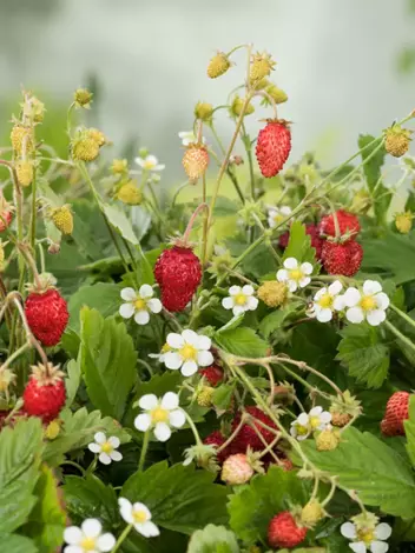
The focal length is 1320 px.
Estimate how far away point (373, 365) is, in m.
0.416
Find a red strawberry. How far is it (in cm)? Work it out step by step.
Pixel: (177, 277)
Endpoints: (175, 311), (179, 246)
Size in pixels = sqrt((179 - 175)**2 + (311 - 246)**2) = 65 px
Physical size ~ 2.0 cm
Depth = focal length * physical size / size in pixels = 1320 * 2.0 / 65 = 40.6 cm
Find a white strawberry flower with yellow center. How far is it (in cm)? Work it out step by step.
Pixel: (159, 414)
Endpoints: (134, 421), (182, 410)
Size in pixels = sqrt((182 - 134)**2 + (421 - 410)**2) = 49 px
Physical size ~ 1.4 cm
Depth = focal length * physical size / size in pixels = 1320 * 1.4 / 49 = 37.7 cm
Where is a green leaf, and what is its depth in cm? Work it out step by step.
Pixel: (107, 362)
Endpoints: (97, 311), (117, 419)
Size in pixels = sqrt((117 - 97)**2 + (419 - 311)**2) = 110 px
Physical size ~ 3.4 cm
Depth = focal length * physical size / size in pixels = 1320 * 3.4 / 110 = 40.8 cm
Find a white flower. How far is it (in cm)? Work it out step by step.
Pixel: (188, 352)
Endpoints: (163, 354), (209, 351)
Size in pixels = sqrt((209 - 163)**2 + (354 - 351)**2) = 46 px
Physical size ~ 1.4 cm
Depth = focal length * physical size / size in pixels = 1320 * 1.4 / 46 = 40.2 cm
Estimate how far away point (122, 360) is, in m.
0.405
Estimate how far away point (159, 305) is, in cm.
42.0
